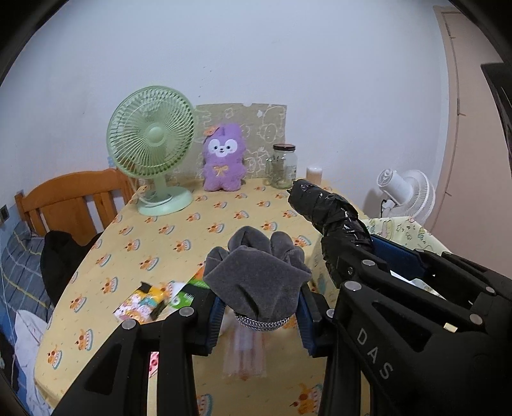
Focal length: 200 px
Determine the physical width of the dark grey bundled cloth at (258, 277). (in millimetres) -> 47 millimetres
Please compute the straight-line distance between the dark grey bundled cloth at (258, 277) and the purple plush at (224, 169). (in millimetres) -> 539 millimetres
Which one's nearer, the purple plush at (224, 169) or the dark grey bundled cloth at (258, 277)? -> the dark grey bundled cloth
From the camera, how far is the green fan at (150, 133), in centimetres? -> 34 centimetres
